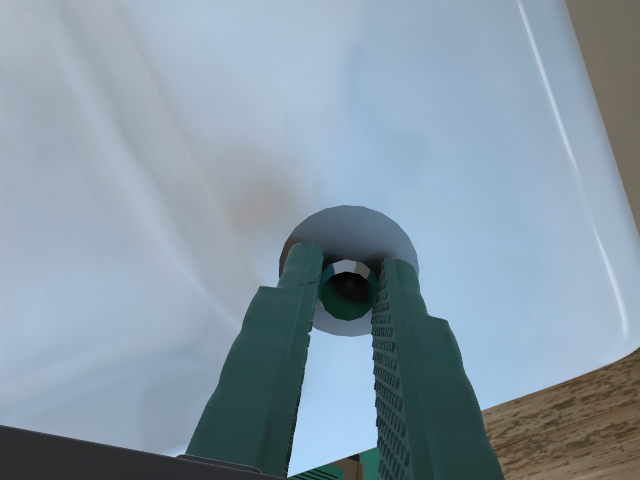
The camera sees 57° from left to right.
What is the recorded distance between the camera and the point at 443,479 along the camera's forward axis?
0.316ft

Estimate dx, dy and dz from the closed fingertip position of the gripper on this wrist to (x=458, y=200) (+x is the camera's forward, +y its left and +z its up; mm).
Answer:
(84, -59, 35)

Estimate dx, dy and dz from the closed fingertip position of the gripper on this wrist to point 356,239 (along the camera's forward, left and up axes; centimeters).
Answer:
(0.2, -0.3, 1.5)

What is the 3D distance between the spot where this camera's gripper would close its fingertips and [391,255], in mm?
19

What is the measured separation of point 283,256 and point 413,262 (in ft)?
0.16

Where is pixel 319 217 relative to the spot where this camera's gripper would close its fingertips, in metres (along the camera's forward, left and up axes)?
(0.003, 0.010, 0.023)

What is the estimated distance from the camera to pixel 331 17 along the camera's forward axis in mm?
270

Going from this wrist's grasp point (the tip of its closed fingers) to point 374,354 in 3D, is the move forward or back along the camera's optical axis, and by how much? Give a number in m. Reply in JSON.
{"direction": "back", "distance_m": 0.030}

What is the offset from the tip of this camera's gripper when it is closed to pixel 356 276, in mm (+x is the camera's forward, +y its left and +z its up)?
(-14, -2, 3)

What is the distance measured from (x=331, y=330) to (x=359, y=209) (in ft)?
0.16

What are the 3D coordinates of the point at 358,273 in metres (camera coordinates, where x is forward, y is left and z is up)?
(0.193, -0.013, -0.011)

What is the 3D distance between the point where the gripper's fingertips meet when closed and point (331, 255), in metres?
0.01

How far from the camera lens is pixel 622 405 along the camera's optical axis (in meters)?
1.28

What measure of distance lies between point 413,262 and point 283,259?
4.8 centimetres

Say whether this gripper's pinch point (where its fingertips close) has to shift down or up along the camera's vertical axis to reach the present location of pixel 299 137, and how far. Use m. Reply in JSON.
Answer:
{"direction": "up", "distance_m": 0.065}

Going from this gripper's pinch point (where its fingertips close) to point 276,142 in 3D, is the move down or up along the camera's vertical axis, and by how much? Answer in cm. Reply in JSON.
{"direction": "up", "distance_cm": 6.3}

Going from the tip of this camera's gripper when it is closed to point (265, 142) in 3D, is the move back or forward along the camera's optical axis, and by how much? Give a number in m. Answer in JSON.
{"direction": "forward", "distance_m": 0.081}

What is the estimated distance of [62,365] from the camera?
436 millimetres

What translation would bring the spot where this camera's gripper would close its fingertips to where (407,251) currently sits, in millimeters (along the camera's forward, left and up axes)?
(4, -22, 11)

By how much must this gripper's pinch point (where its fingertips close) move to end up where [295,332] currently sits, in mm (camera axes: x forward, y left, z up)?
(-69, 16, -7)
